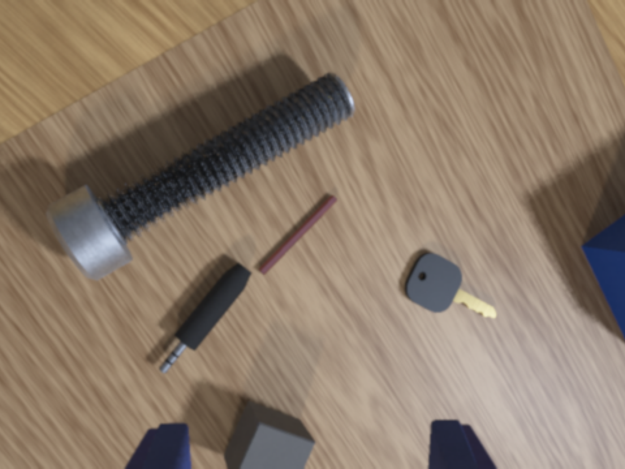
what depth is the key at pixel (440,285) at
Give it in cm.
About 26.5 cm from the camera.

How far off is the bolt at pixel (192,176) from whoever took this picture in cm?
That's 21.4 cm.

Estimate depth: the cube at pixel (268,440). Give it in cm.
Estimated at 22.6 cm.

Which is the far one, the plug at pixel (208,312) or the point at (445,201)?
The point at (445,201), it's more distant.

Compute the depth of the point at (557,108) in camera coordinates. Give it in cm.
It's 27.8 cm away.

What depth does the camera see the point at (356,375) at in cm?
The point at (356,375) sits about 26.1 cm away.

